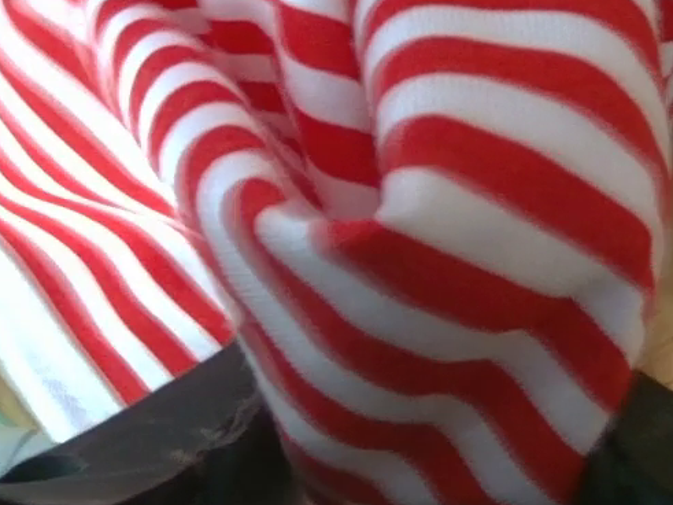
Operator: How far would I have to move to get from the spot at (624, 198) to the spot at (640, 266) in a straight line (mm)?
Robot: ~7 mm
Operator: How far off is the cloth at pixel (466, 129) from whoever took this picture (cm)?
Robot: ~8.1 cm
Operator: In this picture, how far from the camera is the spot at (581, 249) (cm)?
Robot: ~8.1 cm
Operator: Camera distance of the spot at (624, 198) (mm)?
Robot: ~81 mm
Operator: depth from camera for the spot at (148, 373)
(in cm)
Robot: ~17.0 cm
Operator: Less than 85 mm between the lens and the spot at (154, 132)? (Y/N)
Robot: N
